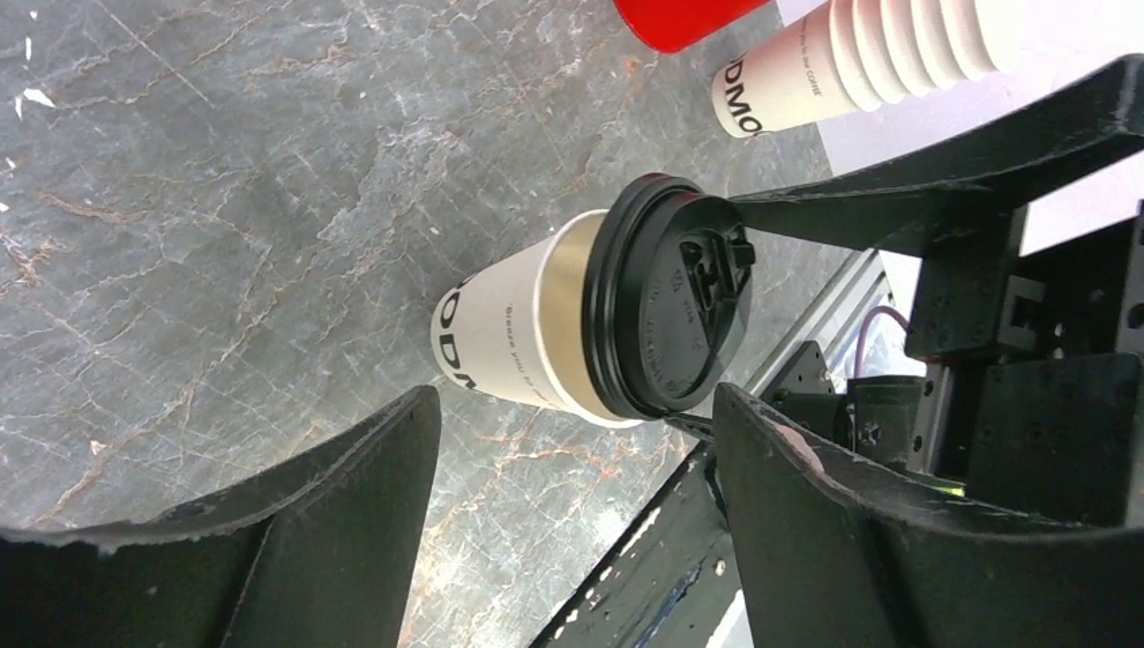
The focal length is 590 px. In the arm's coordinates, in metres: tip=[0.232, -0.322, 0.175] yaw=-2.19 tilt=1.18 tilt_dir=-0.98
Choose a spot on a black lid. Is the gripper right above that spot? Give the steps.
Black lid: pixel (673, 253)
Spot straight below the gripper: (348, 409)
Offset right in the image: about 0.051 m
Offset up in the image: about 0.050 m
Image right, in the arm's axes = (cos(yaw), sin(yaw)) = (cos(-2.19), sin(-2.19)) = (-0.580, -0.814)
Image up, in the arm's axes = (-sin(yaw), cos(yaw)) = (0.814, -0.580)
Move = offset right * image right + offset up * image up = 0.051 * (-0.580, -0.814) + 0.050 * (0.814, -0.580) = (0.011, -0.071) m
Goal = tip + move = (0.232, -0.322) + (0.011, -0.071) = (0.243, -0.393) m
Distance to move = sqrt(0.011^2 + (-0.071)^2) = 0.072 m
Lined up (within 0.02 m)? 0.072 >= 0.02, so no
